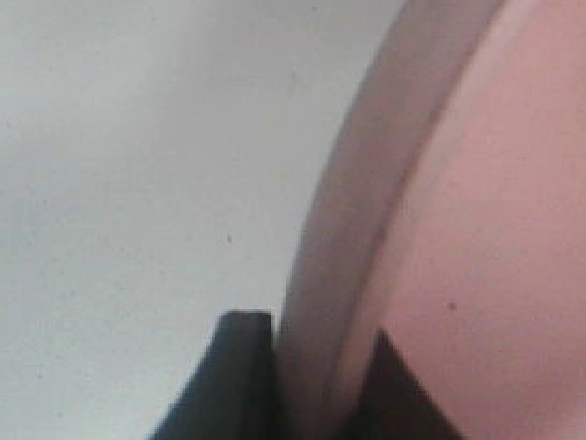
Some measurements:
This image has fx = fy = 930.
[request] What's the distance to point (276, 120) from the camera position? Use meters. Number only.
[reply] 0.228
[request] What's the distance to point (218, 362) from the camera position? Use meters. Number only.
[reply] 0.101
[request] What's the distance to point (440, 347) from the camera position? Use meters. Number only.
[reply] 0.119
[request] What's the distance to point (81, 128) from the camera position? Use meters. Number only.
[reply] 0.207
